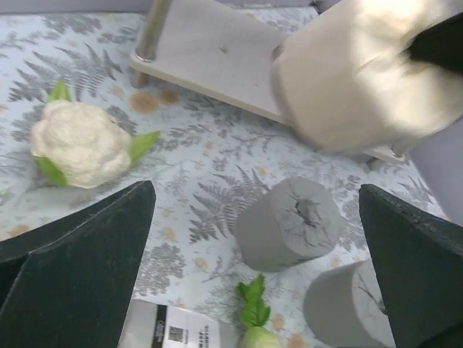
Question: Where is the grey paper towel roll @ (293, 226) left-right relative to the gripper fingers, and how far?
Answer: 4.2 centimetres right

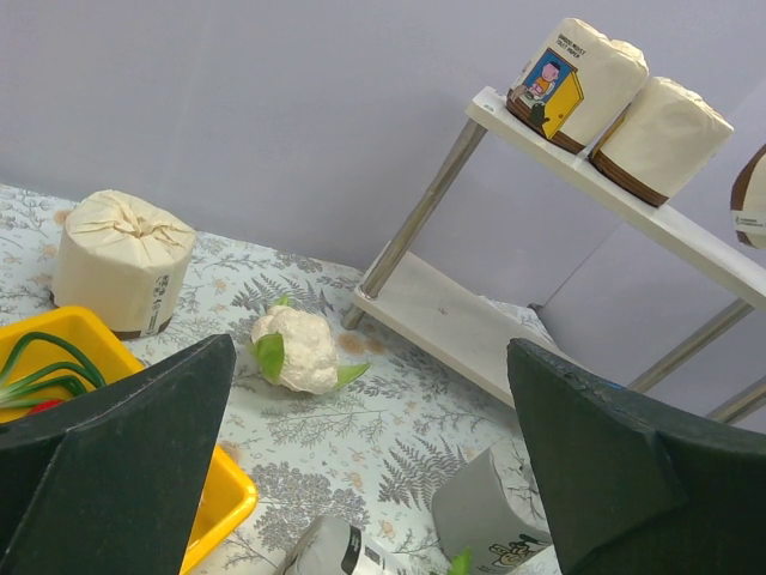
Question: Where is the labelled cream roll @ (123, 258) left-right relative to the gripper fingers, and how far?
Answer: 22.8 centimetres left

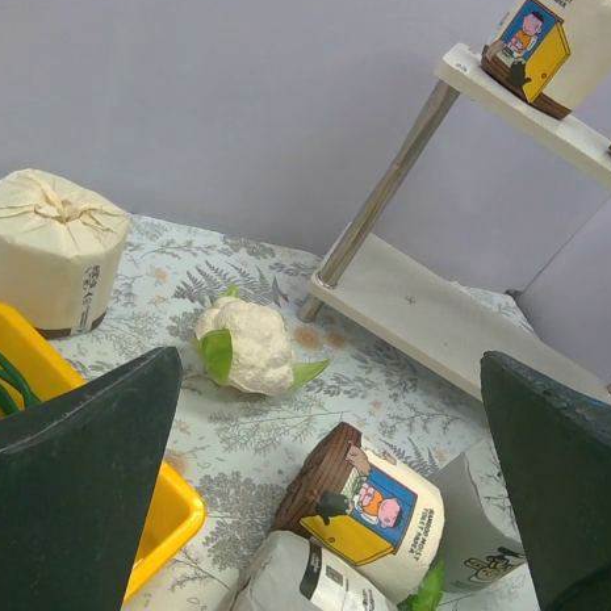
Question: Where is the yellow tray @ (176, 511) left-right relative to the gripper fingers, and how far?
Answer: 11.3 centimetres left

